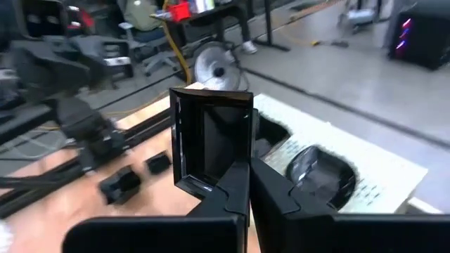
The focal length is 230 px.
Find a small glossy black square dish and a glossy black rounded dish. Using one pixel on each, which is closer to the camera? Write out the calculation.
Small glossy black square dish: pixel (211, 141), depth ~ 13.5 cm
Glossy black rounded dish: pixel (320, 171), depth ~ 31.5 cm
Comparison: 13.5 < 31.5
Closer to the camera: small glossy black square dish
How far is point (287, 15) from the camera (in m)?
4.337
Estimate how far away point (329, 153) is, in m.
0.318
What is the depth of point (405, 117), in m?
1.793
